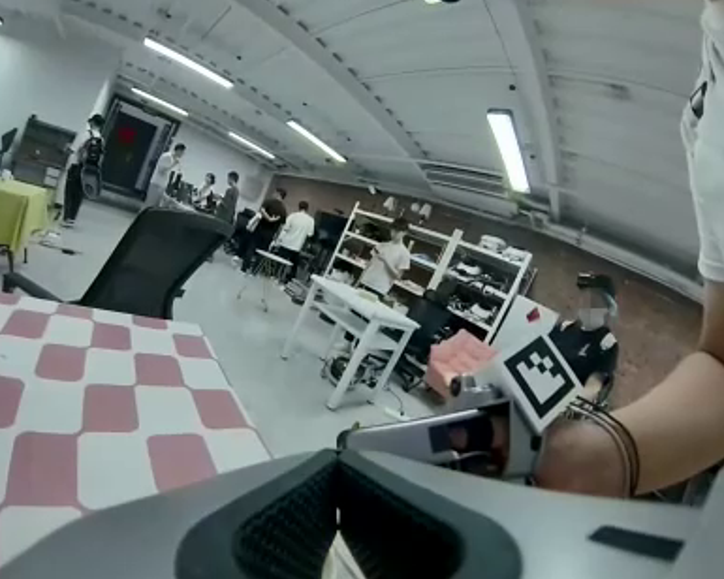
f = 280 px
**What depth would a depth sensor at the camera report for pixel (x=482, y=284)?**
346 cm or so.

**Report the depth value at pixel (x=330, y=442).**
Estimated at 166 cm.

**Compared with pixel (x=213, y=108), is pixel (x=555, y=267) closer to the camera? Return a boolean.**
True

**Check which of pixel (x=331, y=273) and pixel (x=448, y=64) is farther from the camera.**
Pixel (x=331, y=273) is the more distant one.

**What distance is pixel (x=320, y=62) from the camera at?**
249 cm.

